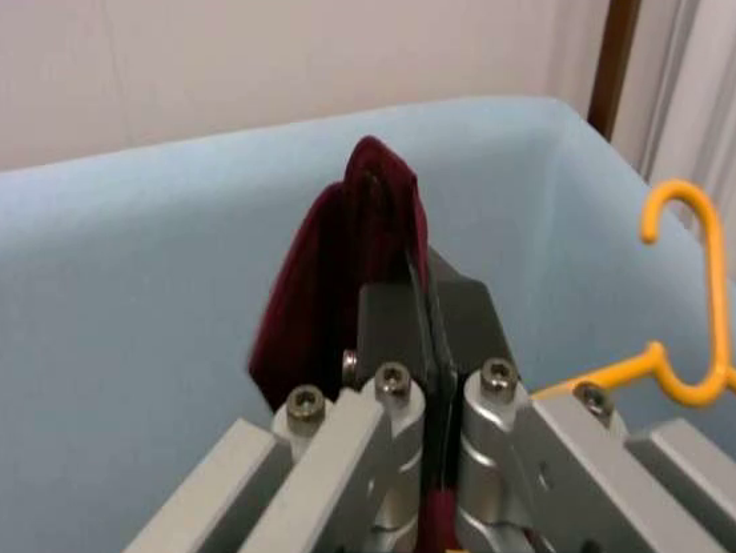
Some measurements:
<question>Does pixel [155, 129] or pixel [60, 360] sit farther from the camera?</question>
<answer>Pixel [155, 129]</answer>
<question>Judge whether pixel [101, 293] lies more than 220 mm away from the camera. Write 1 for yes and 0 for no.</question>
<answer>1</answer>
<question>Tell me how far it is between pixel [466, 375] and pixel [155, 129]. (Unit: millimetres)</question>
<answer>557 mm</answer>
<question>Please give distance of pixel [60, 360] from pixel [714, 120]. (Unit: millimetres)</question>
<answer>1231 mm</answer>
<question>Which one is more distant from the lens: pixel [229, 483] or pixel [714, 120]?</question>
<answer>Pixel [714, 120]</answer>
